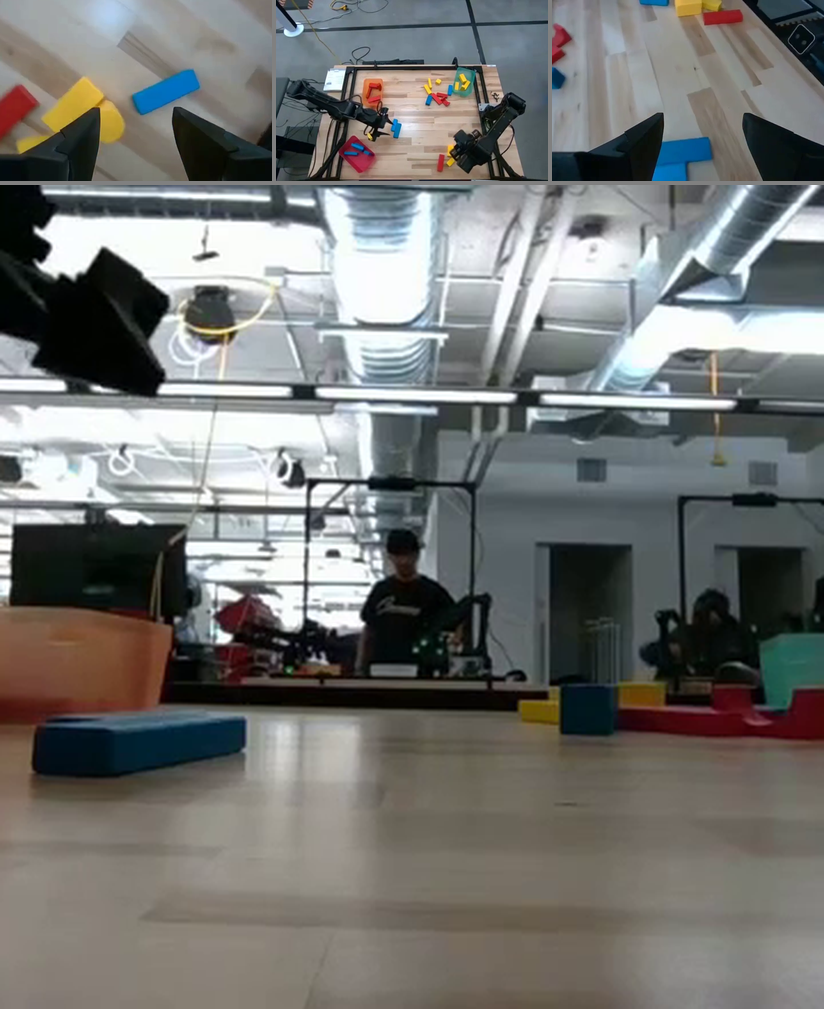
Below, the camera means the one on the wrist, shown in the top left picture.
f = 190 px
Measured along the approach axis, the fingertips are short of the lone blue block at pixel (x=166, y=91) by ten centimetres.
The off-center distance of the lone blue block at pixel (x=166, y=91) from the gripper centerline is four centimetres to the right.
